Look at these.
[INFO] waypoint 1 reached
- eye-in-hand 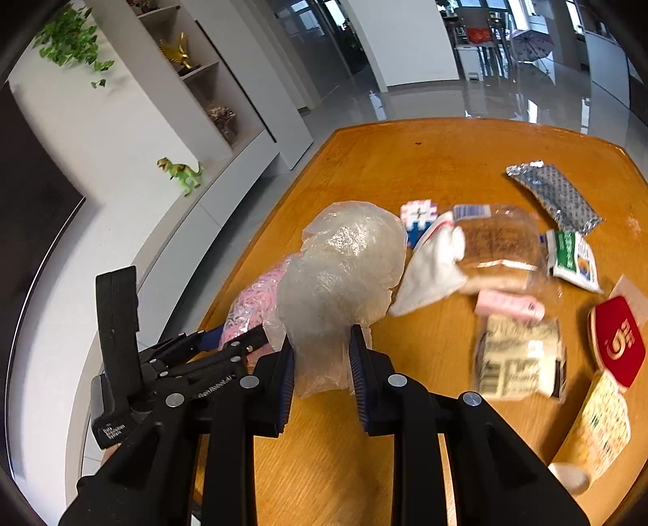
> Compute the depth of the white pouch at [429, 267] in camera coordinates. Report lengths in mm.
Roughly 189 millimetres.
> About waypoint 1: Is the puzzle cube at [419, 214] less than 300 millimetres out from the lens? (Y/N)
Y.
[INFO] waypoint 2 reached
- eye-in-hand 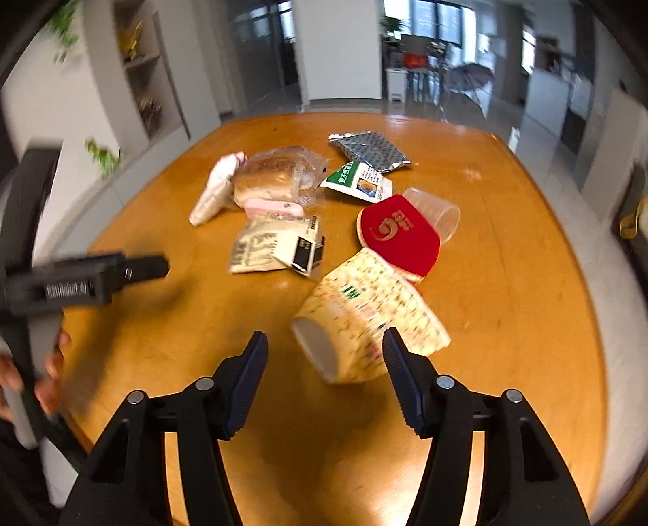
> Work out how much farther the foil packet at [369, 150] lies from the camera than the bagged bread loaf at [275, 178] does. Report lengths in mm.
Roughly 89 millimetres.
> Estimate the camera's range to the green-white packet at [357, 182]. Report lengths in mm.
Roughly 271 millimetres.
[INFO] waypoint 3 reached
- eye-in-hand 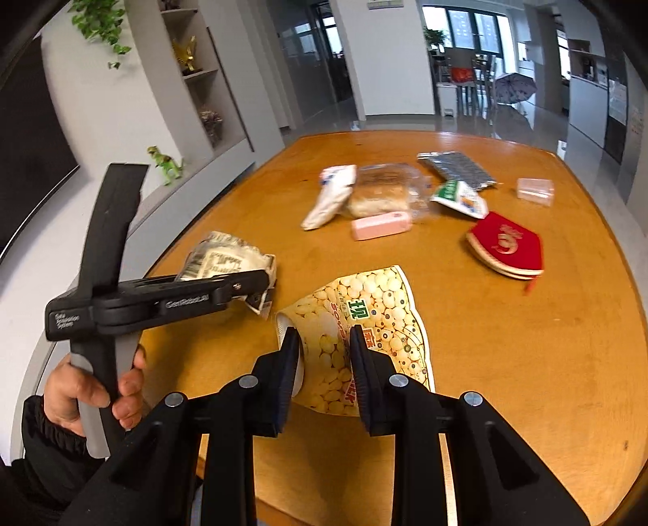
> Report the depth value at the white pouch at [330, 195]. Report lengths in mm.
Roughly 288 millimetres.
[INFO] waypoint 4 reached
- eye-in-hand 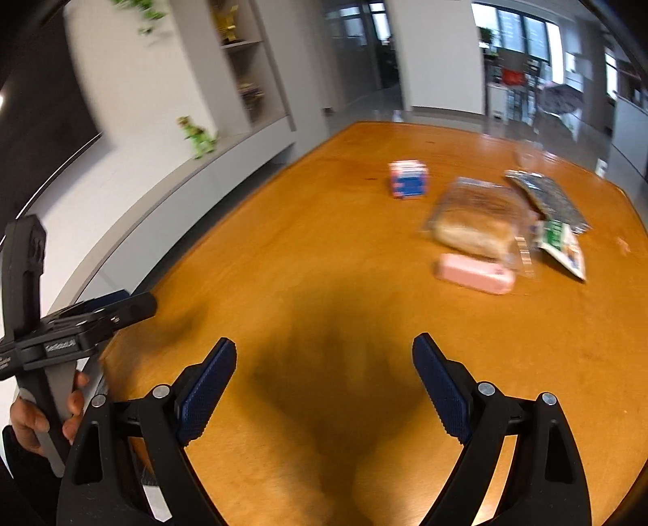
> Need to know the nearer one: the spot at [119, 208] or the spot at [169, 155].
The spot at [119, 208].
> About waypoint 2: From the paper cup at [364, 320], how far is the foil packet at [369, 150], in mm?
Roughly 291 millimetres.
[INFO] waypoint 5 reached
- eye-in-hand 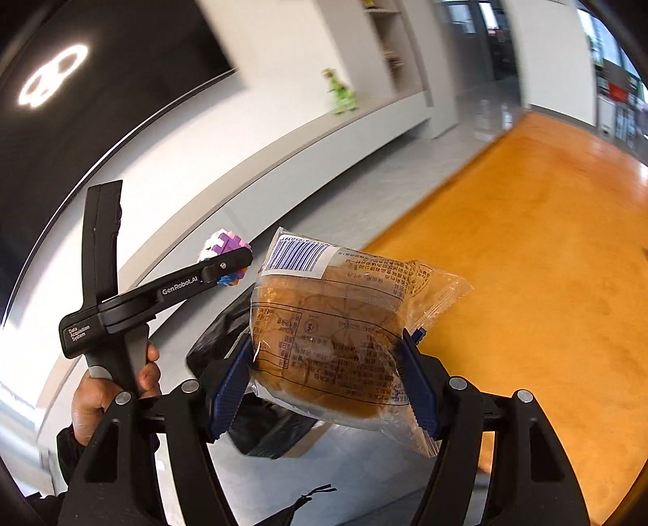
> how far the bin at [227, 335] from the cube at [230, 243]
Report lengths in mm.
Roughly 481 millimetres.
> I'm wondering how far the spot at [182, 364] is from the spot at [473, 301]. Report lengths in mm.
Roughly 1024 millimetres.
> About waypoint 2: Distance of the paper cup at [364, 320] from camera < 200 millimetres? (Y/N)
Y.
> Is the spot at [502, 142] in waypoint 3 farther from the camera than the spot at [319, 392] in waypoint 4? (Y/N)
Y.
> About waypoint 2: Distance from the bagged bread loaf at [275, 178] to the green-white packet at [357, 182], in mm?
Roughly 92 millimetres.
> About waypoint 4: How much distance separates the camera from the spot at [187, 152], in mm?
Roughly 1063 millimetres.
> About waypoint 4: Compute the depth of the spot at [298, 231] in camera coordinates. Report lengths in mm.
Roughly 294 millimetres.
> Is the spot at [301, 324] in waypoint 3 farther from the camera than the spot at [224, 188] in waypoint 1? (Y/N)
N.
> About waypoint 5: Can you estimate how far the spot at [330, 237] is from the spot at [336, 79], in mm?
Roughly 721 millimetres.
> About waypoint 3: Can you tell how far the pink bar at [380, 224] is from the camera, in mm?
Roughly 276 millimetres.
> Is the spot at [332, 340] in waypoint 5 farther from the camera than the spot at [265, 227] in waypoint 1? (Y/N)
N.
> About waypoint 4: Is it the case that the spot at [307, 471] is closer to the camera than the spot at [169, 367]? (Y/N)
Y.
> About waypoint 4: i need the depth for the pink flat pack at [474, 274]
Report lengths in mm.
Roughly 180 millimetres.
